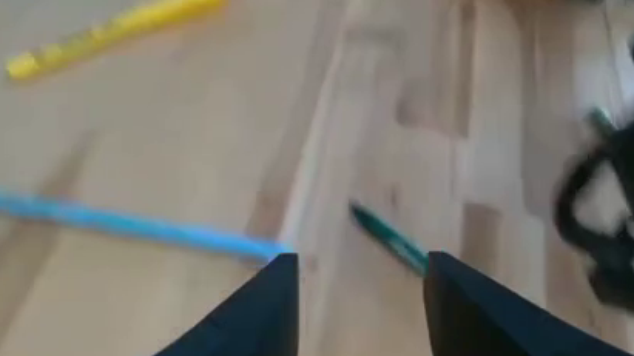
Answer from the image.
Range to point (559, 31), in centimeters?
Approx. 34.6 centimetres.

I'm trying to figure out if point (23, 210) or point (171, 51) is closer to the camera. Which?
Point (23, 210).

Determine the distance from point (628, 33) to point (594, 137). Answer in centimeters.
Approx. 11.4 centimetres.

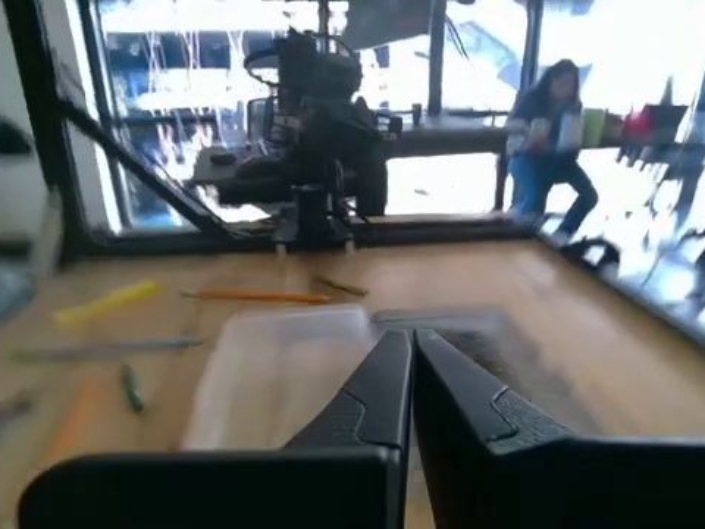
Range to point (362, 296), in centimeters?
Approx. 58.7 centimetres.

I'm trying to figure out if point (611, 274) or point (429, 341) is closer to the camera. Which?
Point (429, 341).

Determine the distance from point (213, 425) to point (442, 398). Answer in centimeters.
Approx. 33.5 centimetres.

